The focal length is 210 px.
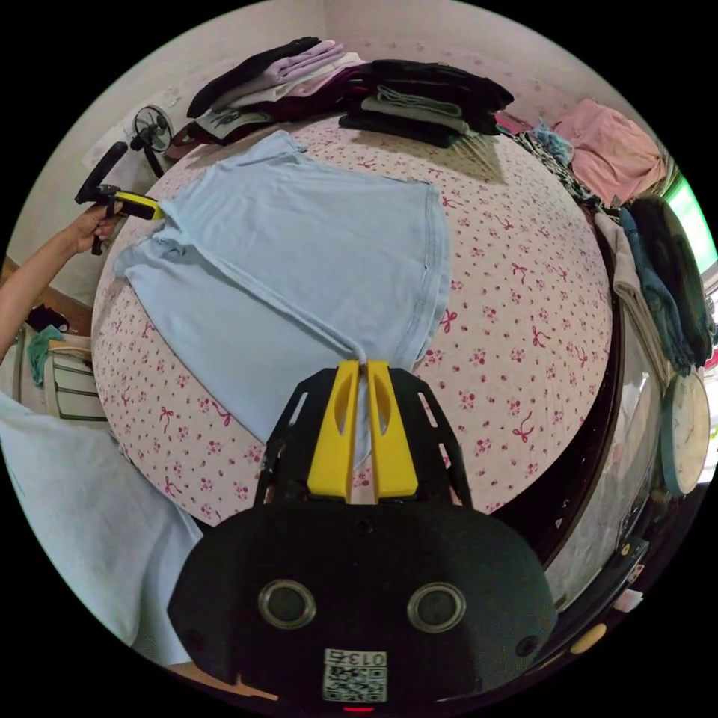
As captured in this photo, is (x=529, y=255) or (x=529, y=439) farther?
(x=529, y=255)

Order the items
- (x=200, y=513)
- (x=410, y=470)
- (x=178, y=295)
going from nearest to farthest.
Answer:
(x=410, y=470)
(x=200, y=513)
(x=178, y=295)

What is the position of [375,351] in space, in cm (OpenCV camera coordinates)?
(1.3, -1.1, 17.2)

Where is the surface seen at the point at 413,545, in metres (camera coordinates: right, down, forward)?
(0.013, 0.044, 0.039)

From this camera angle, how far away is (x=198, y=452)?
0.16 meters

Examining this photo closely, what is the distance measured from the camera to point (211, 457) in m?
0.16

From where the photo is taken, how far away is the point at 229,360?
17.3 centimetres

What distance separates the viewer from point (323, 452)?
0.07 meters

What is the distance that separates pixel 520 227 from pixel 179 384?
1.556 feet

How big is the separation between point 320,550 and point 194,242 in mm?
345

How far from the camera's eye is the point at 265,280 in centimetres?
18.8

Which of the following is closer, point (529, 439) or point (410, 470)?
point (410, 470)

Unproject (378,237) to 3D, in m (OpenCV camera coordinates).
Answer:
(0.019, -0.135, 0.199)

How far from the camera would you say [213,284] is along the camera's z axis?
0.19 metres

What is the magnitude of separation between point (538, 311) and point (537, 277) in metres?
0.05

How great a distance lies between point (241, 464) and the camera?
6.23 inches

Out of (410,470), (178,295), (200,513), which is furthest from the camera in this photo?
(178,295)

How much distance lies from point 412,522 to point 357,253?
0.21 meters

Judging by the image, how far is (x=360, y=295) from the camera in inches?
7.19

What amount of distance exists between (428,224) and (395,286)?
4.05 inches

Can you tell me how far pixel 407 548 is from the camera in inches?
1.52

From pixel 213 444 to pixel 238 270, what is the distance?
0.18m
